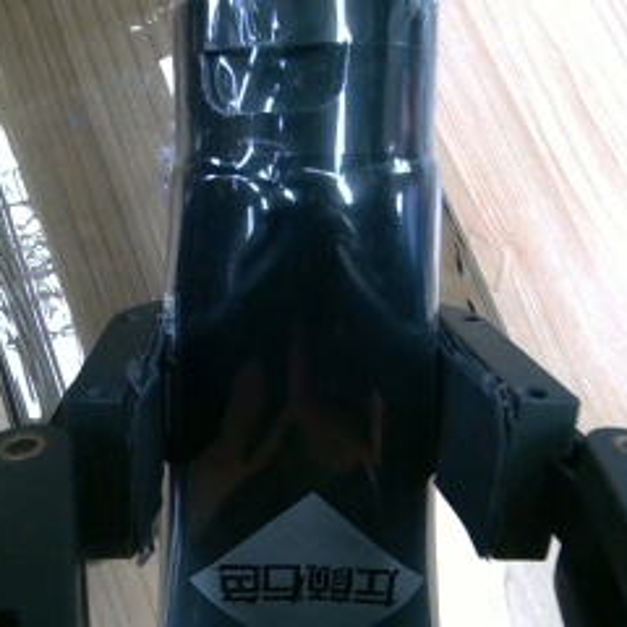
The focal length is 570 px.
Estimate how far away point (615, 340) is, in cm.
26.6
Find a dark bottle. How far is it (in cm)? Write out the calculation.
Location: (301, 356)
Edges: (165, 313), (434, 313)
Apparent size = 434 − 165 = 269 px
True size ≈ 4.1 cm
Distance = focal length × true size ÷ apparent size = 570 × 4.1 ÷ 269 = 8.7 cm
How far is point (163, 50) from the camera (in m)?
0.274
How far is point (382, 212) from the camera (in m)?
0.081
